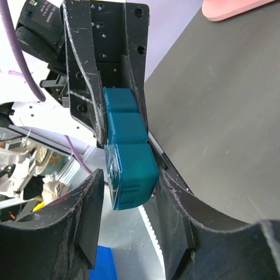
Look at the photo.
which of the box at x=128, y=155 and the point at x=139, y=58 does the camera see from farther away The point at x=139, y=58, by depth.
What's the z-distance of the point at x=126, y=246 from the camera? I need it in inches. 20.2in or so.
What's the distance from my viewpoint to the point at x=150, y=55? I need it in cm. The depth is 76.5cm.
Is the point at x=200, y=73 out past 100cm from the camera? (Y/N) N.
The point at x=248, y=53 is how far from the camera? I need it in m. I'd say 0.481m.
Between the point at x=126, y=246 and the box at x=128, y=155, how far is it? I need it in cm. It comes to 44.9cm.
